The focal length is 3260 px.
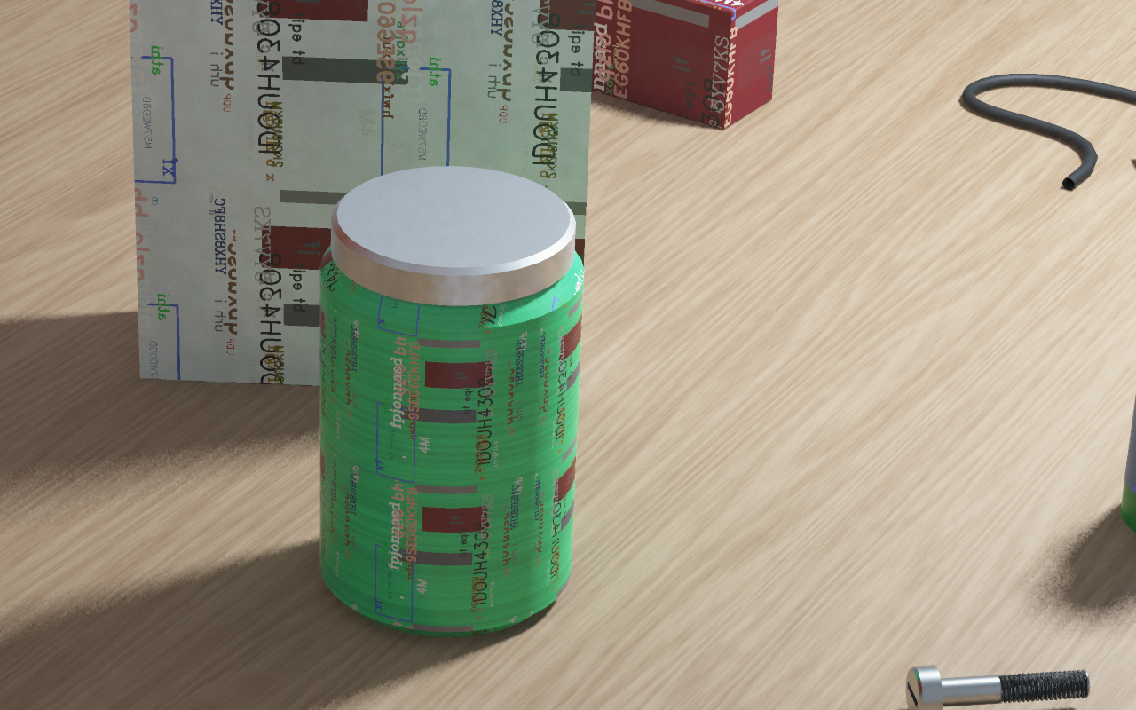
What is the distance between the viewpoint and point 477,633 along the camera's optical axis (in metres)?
1.130

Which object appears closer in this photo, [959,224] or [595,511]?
[595,511]

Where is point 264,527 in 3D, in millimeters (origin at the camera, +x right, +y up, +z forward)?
(-111, -63, 1191)

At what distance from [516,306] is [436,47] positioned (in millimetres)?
175

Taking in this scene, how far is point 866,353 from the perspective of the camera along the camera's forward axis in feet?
4.357

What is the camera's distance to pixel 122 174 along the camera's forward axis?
57.20 inches

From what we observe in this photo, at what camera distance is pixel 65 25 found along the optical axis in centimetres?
160.1

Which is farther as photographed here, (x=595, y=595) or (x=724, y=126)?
(x=724, y=126)

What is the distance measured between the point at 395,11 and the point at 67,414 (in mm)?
204

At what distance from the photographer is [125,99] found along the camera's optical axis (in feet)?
5.002

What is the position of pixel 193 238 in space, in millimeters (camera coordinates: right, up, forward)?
(-144, 45, 1256)

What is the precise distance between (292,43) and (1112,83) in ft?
1.704

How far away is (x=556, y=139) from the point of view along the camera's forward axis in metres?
1.234

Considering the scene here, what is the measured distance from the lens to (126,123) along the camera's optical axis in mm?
1501

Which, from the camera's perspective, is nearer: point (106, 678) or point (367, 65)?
point (106, 678)

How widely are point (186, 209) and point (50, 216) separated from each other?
0.591 ft

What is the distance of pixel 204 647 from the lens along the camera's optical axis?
1.120 metres

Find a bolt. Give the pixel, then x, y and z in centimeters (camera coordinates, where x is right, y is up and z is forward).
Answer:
(990, 688), at (14.2, -11.2, 109.3)
